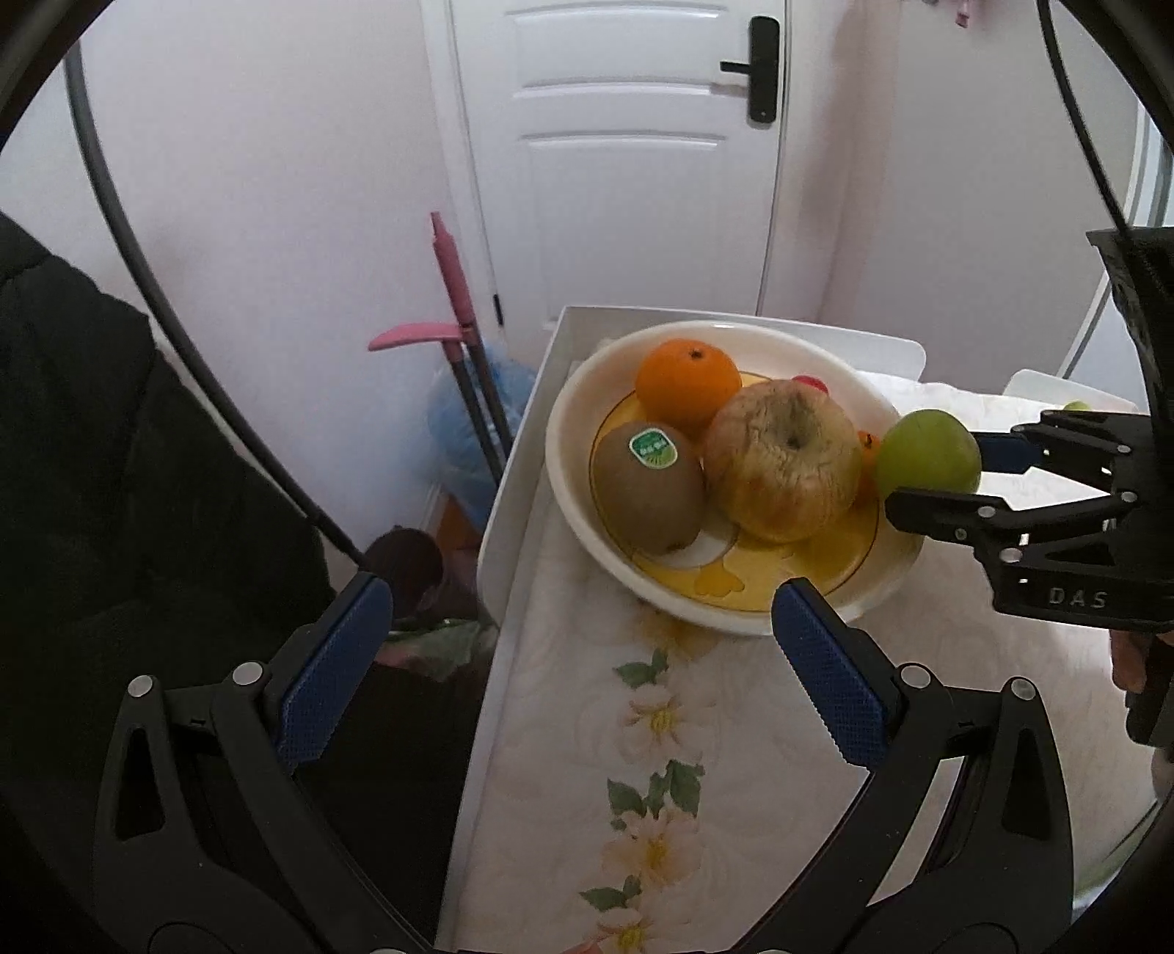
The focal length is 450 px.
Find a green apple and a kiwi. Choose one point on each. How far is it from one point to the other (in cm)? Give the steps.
Green apple: pixel (927, 452), depth ≈ 14.1 cm
Kiwi: pixel (646, 468), depth ≈ 18.4 cm
Offset in the image plane ≈ 11.1 cm
Depth offset = 18.4 - 14.1 = 4.3 cm
Distance = √(offset in the image plane² + depth offset²) = √(11.1² + 4.3²) = 11.9 cm
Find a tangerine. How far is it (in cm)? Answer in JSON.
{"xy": [687, 382], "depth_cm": 21.7}
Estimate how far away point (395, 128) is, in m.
0.687
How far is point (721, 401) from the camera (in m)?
0.220
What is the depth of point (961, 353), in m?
0.503
